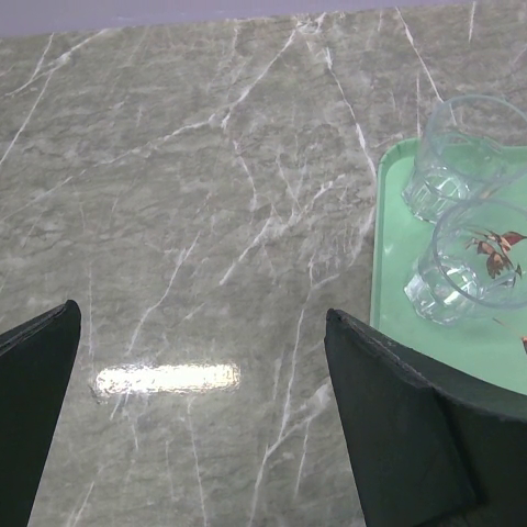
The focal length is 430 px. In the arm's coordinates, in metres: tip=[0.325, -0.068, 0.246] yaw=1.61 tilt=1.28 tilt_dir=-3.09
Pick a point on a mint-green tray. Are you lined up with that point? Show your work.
Mint-green tray: at (479, 348)
Spot straight below the gripper: (221, 395)
Error right in the image ~ 0.218 m
Error up in the image ~ 0.037 m
Image right, in the arm's axes = (cos(yaw), sin(yaw)) = (cos(1.61), sin(1.61)) = (-0.039, 0.999)
Image up, in the arm's axes = (-sin(yaw), cos(yaw)) = (-0.999, -0.039)
Move = error right * image right + error up * image up = 0.218 * (-0.039, 0.999) + 0.037 * (-0.999, -0.039) = (-0.045, 0.216) m
New position = tip + move = (0.325, -0.068) + (-0.045, 0.216) = (0.280, 0.148) m
Length of the move = sqrt((-0.045)**2 + 0.216**2) = 0.221 m
Lined up (within 0.02 m)? 0.221 >= 0.02, so no
